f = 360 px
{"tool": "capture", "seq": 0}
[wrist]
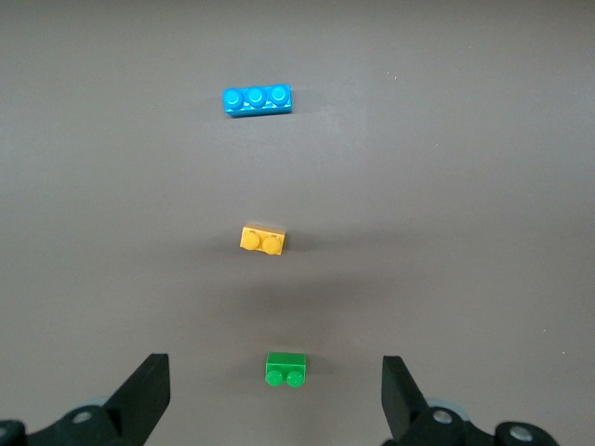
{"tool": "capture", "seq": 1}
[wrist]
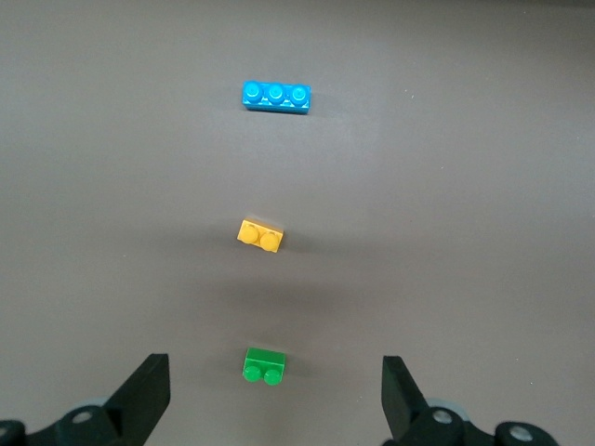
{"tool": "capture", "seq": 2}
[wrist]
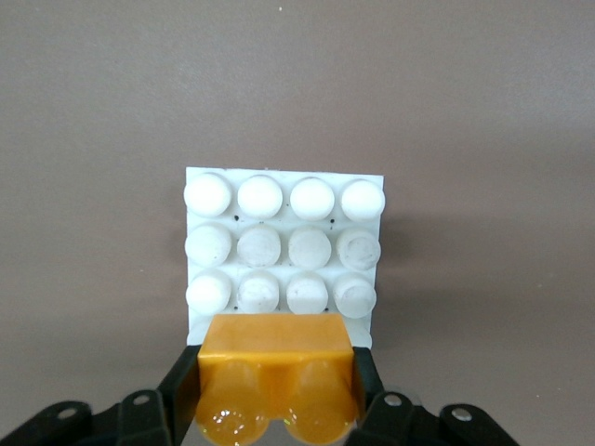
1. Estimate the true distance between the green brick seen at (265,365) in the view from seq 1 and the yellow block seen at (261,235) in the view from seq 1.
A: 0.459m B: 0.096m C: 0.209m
C
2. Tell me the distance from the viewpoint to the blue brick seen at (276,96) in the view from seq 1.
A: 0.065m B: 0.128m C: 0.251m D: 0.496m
D
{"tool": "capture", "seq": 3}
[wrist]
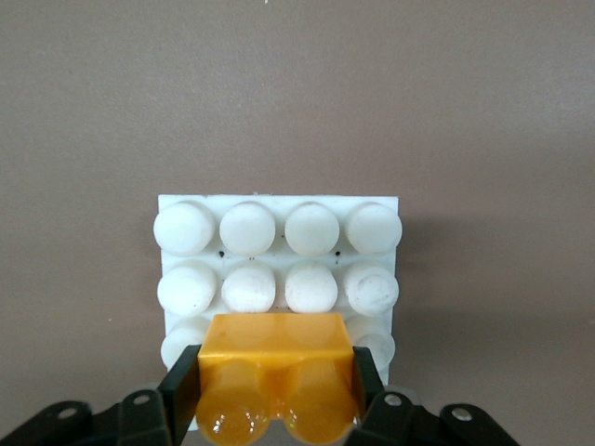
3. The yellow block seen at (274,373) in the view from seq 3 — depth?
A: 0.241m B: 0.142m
B
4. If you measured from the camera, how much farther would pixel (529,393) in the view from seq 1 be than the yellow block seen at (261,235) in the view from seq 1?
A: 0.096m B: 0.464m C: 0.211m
A
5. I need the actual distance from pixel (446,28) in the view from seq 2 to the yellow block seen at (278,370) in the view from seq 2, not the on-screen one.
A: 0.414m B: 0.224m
B
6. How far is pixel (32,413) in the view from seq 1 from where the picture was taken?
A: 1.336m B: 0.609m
B
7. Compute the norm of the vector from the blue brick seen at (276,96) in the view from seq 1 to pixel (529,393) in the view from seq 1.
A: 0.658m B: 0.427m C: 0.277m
A
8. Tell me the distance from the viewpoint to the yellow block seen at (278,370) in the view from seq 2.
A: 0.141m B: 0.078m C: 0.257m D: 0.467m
A
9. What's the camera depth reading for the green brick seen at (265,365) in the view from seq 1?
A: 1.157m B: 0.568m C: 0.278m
B
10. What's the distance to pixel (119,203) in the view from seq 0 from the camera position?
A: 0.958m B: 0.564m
B
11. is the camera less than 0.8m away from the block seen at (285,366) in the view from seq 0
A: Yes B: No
A
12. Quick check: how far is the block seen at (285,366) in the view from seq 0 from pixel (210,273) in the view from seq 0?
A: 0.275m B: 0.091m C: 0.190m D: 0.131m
C
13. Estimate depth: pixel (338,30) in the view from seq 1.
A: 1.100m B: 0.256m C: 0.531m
C
